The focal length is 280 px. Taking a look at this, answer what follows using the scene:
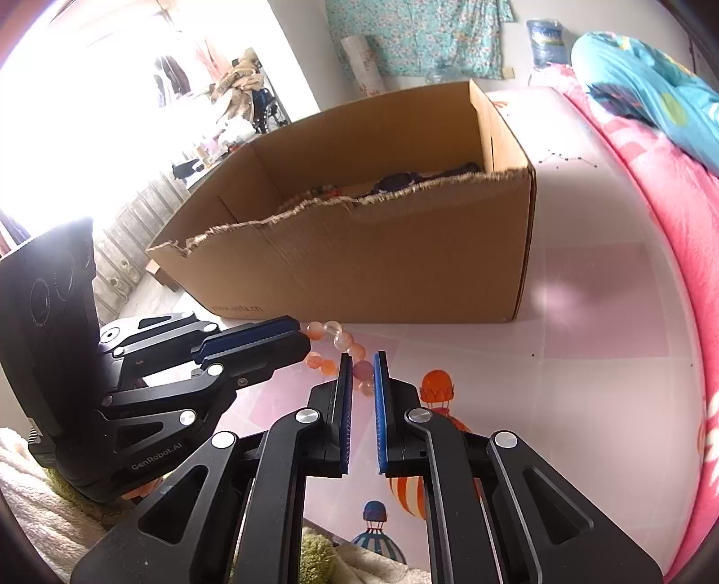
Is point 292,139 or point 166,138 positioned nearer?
point 292,139

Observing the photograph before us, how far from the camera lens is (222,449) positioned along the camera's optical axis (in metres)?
0.060

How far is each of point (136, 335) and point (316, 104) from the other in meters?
1.897

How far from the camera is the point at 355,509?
0.412 ft

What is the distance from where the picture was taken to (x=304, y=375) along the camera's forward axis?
0.195 meters

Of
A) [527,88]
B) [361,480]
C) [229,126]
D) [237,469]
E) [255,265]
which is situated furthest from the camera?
[229,126]

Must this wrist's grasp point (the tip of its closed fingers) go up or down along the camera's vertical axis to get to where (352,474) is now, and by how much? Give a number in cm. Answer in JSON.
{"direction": "down", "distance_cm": 7.0}

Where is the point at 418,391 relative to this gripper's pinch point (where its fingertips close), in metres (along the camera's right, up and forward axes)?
(0.030, -0.021, 0.028)

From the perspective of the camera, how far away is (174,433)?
0.074 m

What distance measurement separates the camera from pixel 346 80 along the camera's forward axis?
1.649 metres

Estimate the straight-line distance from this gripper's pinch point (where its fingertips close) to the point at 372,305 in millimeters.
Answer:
57

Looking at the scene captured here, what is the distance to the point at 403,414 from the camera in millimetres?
84

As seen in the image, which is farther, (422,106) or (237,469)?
(422,106)

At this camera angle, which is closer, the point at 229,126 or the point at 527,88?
the point at 527,88

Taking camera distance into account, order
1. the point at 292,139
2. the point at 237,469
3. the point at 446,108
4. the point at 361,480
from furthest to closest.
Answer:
the point at 292,139, the point at 446,108, the point at 361,480, the point at 237,469

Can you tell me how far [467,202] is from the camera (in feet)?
0.323

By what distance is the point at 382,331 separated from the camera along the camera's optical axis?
192 mm

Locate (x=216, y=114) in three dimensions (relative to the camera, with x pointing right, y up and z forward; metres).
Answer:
(-1.128, 1.358, 1.518)

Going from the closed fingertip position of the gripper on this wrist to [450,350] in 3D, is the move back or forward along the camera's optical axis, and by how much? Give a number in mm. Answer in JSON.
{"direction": "forward", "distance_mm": 37}

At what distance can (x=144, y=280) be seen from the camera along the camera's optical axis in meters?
1.749

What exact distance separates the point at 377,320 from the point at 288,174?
263 mm

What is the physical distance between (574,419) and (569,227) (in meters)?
0.155

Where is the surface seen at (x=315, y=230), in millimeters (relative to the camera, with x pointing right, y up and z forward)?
(-25, 31, 129)

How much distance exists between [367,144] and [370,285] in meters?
0.213

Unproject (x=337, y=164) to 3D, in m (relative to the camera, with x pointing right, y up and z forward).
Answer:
(-0.037, 0.164, 0.318)

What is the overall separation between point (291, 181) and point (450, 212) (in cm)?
31.1
